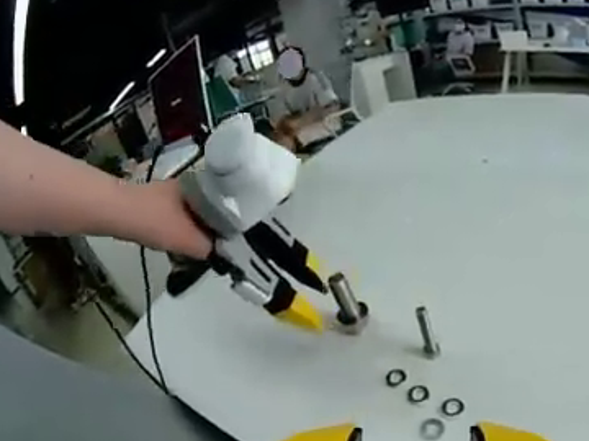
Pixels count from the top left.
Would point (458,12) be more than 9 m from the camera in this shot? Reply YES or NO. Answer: NO
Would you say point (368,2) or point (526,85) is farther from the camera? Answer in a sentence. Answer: My answer is point (368,2).
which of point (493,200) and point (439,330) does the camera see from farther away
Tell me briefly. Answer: Point (493,200), I'd say.
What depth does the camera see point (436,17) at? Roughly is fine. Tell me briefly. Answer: Depth: 4.3 m.
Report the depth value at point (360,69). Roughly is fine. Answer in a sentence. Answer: The camera is 3.8 m from point (360,69).
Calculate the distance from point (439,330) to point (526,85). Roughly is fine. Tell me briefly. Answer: About 4.5 m.
